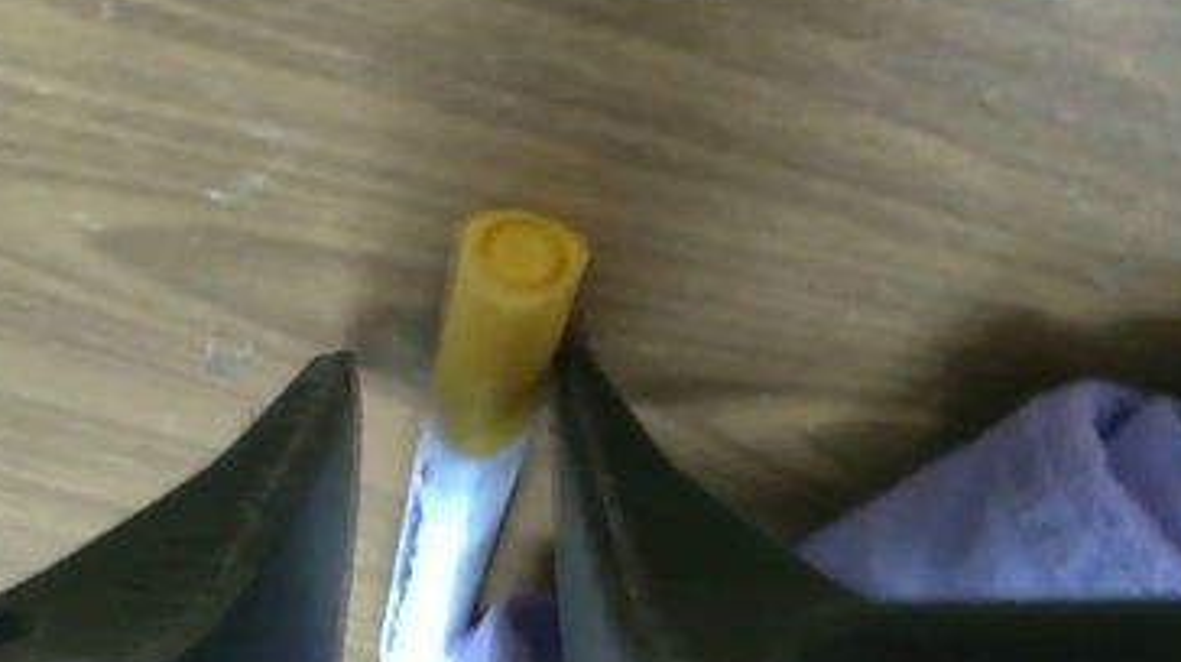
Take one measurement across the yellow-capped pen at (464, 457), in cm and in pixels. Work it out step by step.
True size ~ 1.2 cm
Opposite edges: (419, 444), (518, 474)
Size in the image = sqrt((518 - 419)**2 + (474 - 444)**2) = 103 px
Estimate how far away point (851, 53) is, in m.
0.105
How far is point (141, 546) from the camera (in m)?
0.091
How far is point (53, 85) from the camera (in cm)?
12.7
